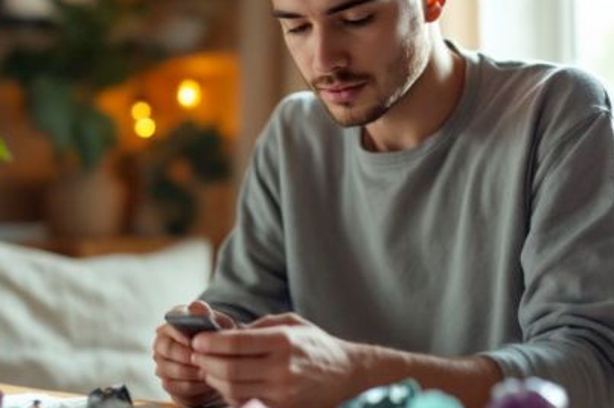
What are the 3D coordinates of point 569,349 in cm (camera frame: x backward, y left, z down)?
(-122, -27, 15)

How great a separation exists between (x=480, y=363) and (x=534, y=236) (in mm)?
282

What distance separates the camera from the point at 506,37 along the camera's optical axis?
271 cm

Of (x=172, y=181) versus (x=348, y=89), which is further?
(x=172, y=181)

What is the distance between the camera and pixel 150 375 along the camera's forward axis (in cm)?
273

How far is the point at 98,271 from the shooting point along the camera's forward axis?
279cm

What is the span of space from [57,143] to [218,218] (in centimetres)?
60

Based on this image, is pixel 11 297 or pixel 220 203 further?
pixel 220 203

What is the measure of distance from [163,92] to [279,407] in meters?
2.83

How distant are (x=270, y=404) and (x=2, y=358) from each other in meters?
1.65

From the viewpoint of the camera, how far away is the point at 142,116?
375 cm

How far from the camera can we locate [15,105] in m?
3.66

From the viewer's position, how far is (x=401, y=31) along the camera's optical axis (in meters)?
1.61

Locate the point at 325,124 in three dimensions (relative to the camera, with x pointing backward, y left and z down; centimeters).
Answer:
(-184, -3, -12)

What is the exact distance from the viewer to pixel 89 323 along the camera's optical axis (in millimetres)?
2738

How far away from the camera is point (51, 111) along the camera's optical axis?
3.31 m

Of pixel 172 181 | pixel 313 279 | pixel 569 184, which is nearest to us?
pixel 569 184

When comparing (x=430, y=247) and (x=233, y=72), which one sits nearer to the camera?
(x=430, y=247)

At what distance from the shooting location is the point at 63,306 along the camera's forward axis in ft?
8.95

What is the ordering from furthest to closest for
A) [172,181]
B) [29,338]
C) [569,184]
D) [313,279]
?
[172,181], [29,338], [313,279], [569,184]

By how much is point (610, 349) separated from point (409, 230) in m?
0.46

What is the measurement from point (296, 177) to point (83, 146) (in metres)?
1.69

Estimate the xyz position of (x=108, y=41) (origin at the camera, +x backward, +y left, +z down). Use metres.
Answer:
(-3.54, 0.60, -0.49)
